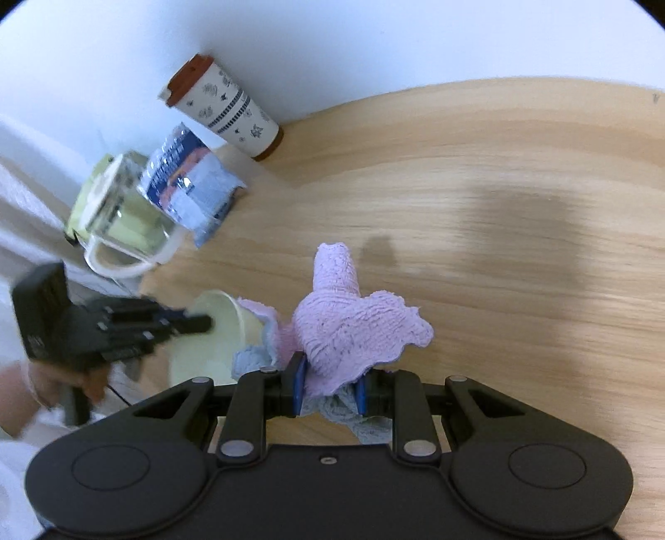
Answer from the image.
Depth to the pink-grey cloth near [353, 329], please. Give it in centimeters.
~11.4 centimeters
I'm trying to figure out if the point at [294, 254] or the point at [257, 415] is closer to the camera. Which?
The point at [257, 415]
How much distance separates the camera from the point at [182, 345]? Give it in centimeters.
~27.2 centimeters
Depth reading at the point at [471, 207]? Give it in centimeters.
~21.8 centimeters
